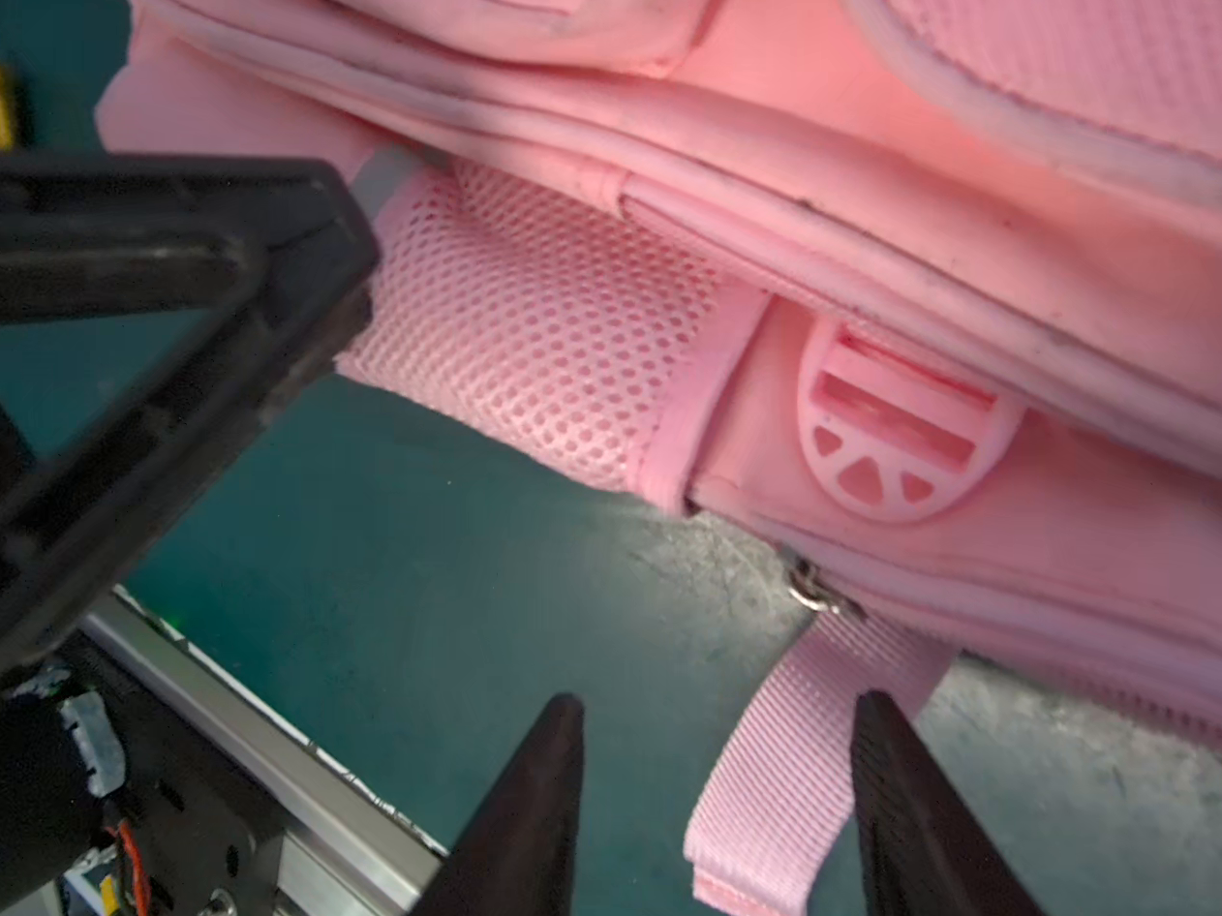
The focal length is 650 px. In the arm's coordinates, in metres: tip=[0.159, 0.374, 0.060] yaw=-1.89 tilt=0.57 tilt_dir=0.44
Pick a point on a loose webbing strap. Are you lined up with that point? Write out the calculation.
Loose webbing strap: pixel (792, 788)
Where the gripper would land: (799, 661)
Gap right in the image ≈ 0.001 m
Gap up in the image ≈ -0.019 m
Image right, in the arm's axes = (cos(yaw), sin(yaw)) = (cos(-1.89), sin(-1.89)) = (-0.314, -0.949)
Image up, in the arm's axes = (-sin(yaw), cos(yaw)) = (0.949, -0.314)
Move = gap right · image right + gap up · image up = 0.001 · (-0.314, -0.949) + (-0.019) · (0.949, -0.314) = (-0.018, 0.005) m
Goal = tip + move = (0.159, 0.374) + (-0.018, 0.005) = (0.141, 0.379) m
Length of the move = √((-0.018)² + 0.005²) = 0.019 m
Lined up (within 0.02 m)? 0.019 < 0.02, so yes
